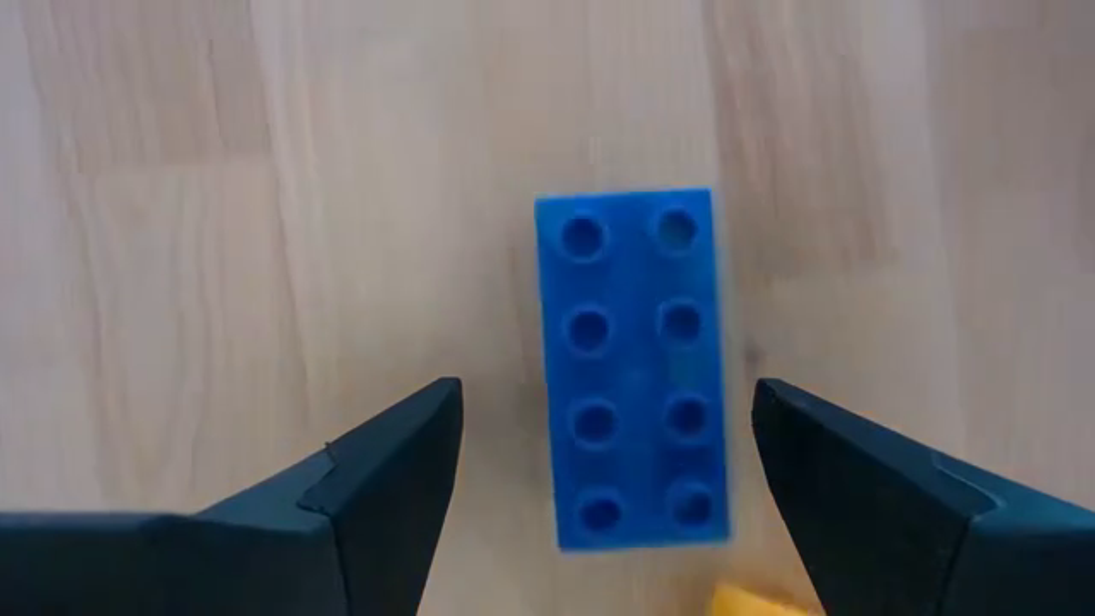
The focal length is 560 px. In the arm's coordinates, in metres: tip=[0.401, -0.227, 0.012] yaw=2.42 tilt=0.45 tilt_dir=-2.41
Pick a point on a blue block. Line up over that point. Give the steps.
Blue block: at (637, 367)
Going straight down, the gripper lands at: (603, 409)
Offset right in the picture ≈ 0.005 m
Offset up in the picture ≈ 0.008 m
Picture right, in the arm's axes = (cos(yaw), sin(yaw)) = (cos(2.42), sin(2.42)) = (-0.751, 0.661)
Picture up, in the arm's axes = (-sin(yaw), cos(yaw)) = (-0.661, -0.751)
Move = offset right × picture right + offset up × picture up = 0.005 × (-0.751, 0.661) + 0.008 × (-0.661, -0.751) = (-0.009, -0.003) m
Target = tip + move = (0.401, -0.227) + (-0.009, -0.003) = (0.392, -0.230) m
Distance to move = √((-0.009)² + (-0.003)²) = 0.009 m
Lined up already (within 0.02 m)? 0.009 < 0.02, so yes
